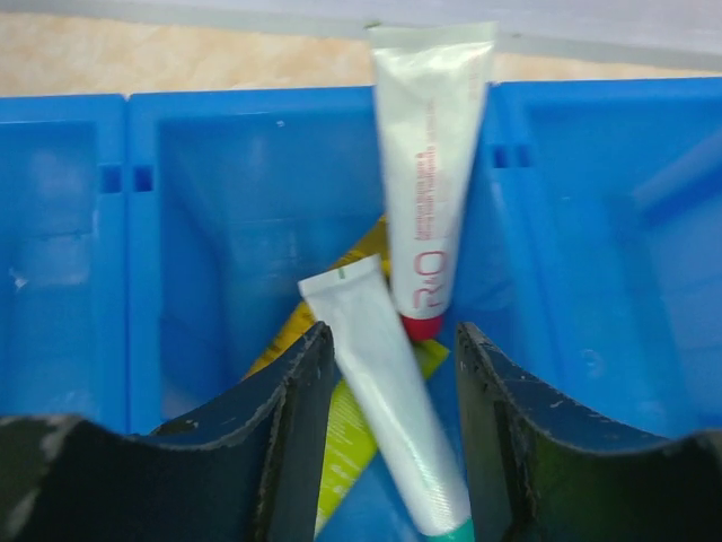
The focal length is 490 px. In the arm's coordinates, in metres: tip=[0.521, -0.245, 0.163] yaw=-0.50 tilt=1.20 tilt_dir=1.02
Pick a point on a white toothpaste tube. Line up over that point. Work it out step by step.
White toothpaste tube: pixel (348, 293)
Where the gripper would land: (368, 374)
Offset right in the picture ~ -0.011 m
Offset up in the picture ~ 0.039 m
Picture right, in the arm's axes = (cos(yaw), sin(yaw)) = (cos(-0.50), sin(-0.50)) = (0.878, -0.479)
Picture up, in the arm's axes = (-sin(yaw), cos(yaw)) = (0.479, 0.878)
Move = offset right * picture right + offset up * picture up = -0.011 * (0.878, -0.479) + 0.039 * (0.479, 0.878) = (0.009, 0.040) m
New position = tip + move = (0.521, -0.245) + (0.009, 0.040) = (0.530, -0.205) m
Distance to move = sqrt(0.009**2 + 0.040**2) = 0.041 m
Lined up already (within 0.02 m)? 0.041 >= 0.02, so no
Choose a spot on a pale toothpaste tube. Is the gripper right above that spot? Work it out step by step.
Pale toothpaste tube: pixel (433, 61)
Where the gripper would land: (368, 374)
Offset right in the picture ~ 0.015 m
Offset up in the picture ~ 0.104 m
Picture right, in the arm's axes = (cos(yaw), sin(yaw)) = (cos(-0.50), sin(-0.50)) = (0.878, -0.479)
Picture up, in the arm's axes = (-sin(yaw), cos(yaw)) = (0.479, 0.878)
Move = offset right * picture right + offset up * picture up = 0.015 * (0.878, -0.479) + 0.104 * (0.479, 0.878) = (0.063, 0.084) m
New position = tip + move = (0.521, -0.245) + (0.063, 0.084) = (0.584, -0.161) m
Distance to move = sqrt(0.063**2 + 0.084**2) = 0.105 m
Lined up (within 0.02 m)? 0.105 >= 0.02, so no
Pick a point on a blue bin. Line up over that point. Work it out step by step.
Blue bin: pixel (15, 158)
Where the gripper would land: (368, 374)
Offset right in the picture ~ -0.151 m
Offset up in the picture ~ 0.078 m
Picture right, in the arm's axes = (cos(yaw), sin(yaw)) = (cos(-0.50), sin(-0.50)) = (0.878, -0.479)
Picture up, in the arm's axes = (-sin(yaw), cos(yaw)) = (0.479, 0.878)
Move = offset right * picture right + offset up * picture up = -0.151 * (0.878, -0.479) + 0.078 * (0.479, 0.878) = (-0.095, 0.141) m
New position = tip + move = (0.521, -0.245) + (-0.095, 0.141) = (0.426, -0.104) m
Distance to move = sqrt((-0.095)**2 + 0.141**2) = 0.170 m
Lined up already (within 0.02 m)? 0.170 >= 0.02, so no
